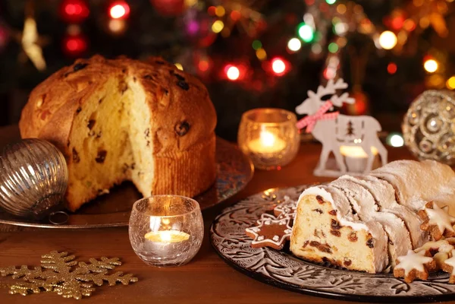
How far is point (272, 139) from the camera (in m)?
1.238
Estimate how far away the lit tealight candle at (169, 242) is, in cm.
94.1
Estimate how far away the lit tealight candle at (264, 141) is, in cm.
122.8
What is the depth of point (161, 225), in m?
0.942
